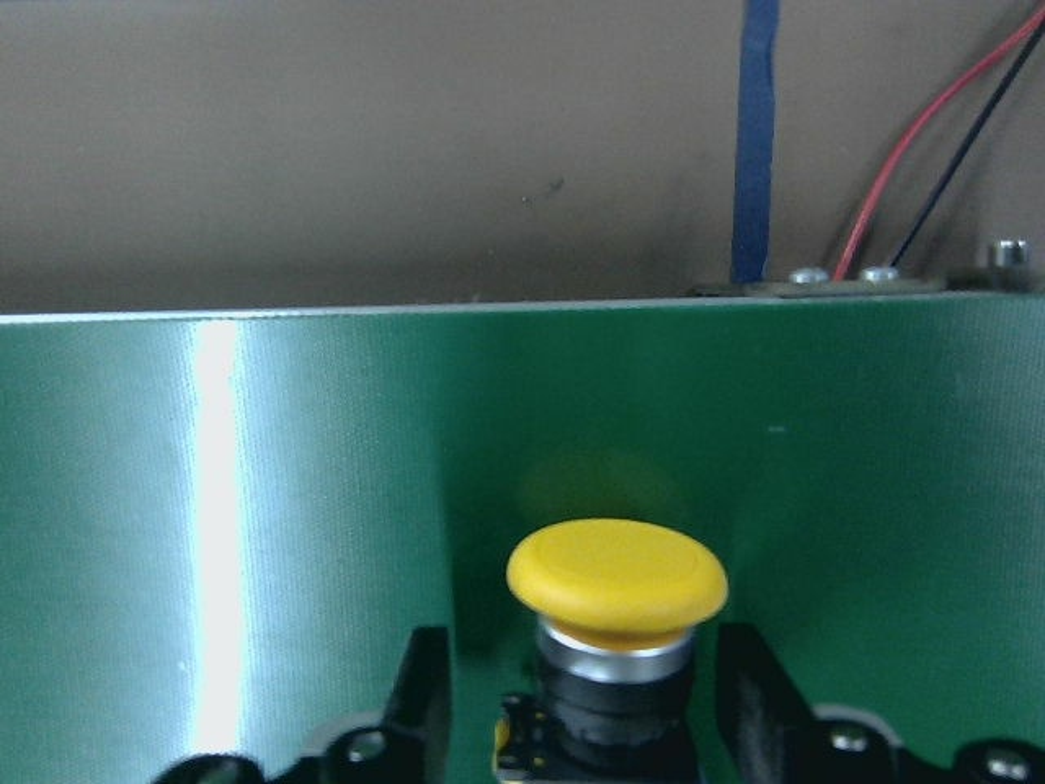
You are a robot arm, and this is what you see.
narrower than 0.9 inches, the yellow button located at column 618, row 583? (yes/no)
No

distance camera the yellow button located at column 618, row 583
In camera coordinates, the yellow button located at column 618, row 583 has a depth of 5 inches.

